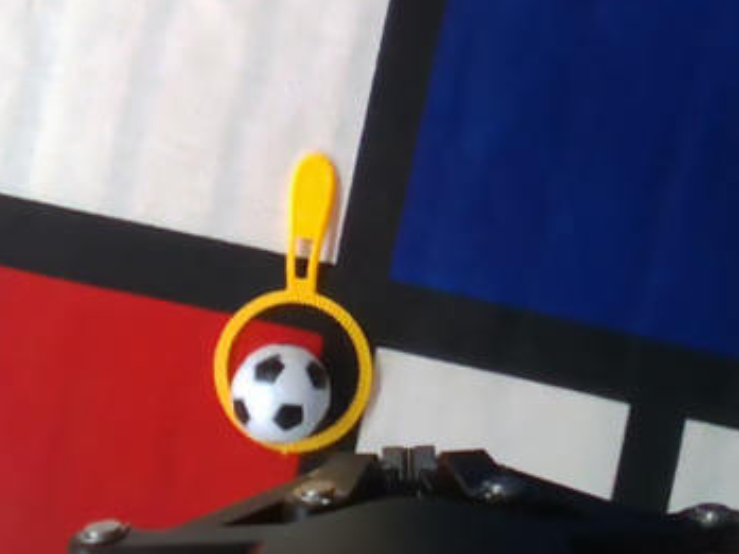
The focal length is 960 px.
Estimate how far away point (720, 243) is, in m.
0.36
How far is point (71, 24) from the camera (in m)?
0.36
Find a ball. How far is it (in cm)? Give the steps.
Position in the image: (281, 385)
Edges: (279, 344), (279, 442)
Span in the image = 442 − 344 = 98 px
Actual span ≈ 3.4 cm
Depth = focal length × actual span / span in the image = 960 × 3.4 / 98 = 33.3 cm
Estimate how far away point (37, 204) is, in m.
0.37
